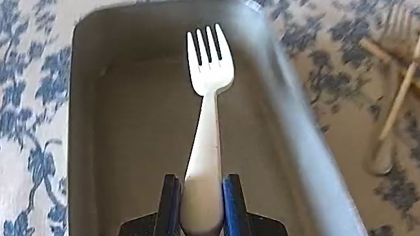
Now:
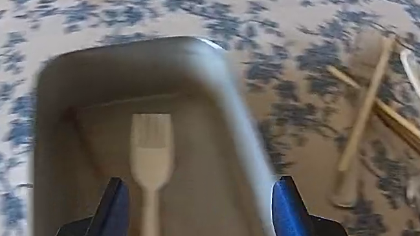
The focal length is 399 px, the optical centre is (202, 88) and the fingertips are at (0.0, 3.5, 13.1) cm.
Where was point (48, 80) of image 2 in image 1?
[83, 35]
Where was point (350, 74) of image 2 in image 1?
[382, 47]
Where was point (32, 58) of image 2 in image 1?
[63, 19]
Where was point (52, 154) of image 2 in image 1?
[86, 110]
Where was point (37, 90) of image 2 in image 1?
[71, 45]
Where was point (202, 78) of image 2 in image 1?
[241, 40]
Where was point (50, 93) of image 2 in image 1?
[85, 49]
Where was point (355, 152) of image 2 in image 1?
[391, 122]
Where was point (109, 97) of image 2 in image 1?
[146, 56]
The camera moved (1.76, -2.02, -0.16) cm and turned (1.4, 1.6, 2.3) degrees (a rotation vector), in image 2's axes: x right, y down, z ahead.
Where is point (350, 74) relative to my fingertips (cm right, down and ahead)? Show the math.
Match in image 1: (382, 47)
Lens distortion: too large to triangulate
Depth ≈ 32.4 cm
Right of the camera ≈ 12.6 cm
Down from the camera ≈ -1.2 cm
Offset = (right, down, depth) - fingertips = (12.6, -1.2, 32.4) - (0.0, 3.5, 13.1) = (12.6, -4.7, 19.3) cm
Would the fingertips close on that exact spot? no
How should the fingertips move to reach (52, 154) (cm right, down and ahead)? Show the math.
Match in image 1: (86, 110)
Lens distortion: too large to triangulate
Depth ≈ 23.5 cm
Right of the camera ≈ -9.4 cm
Down from the camera ≈ 4.1 cm
Offset = (right, down, depth) - fingertips = (-9.4, 4.1, 23.5) - (0.0, 3.5, 13.1) = (-9.4, 0.6, 10.4) cm
Would the fingertips close on that exact spot? no
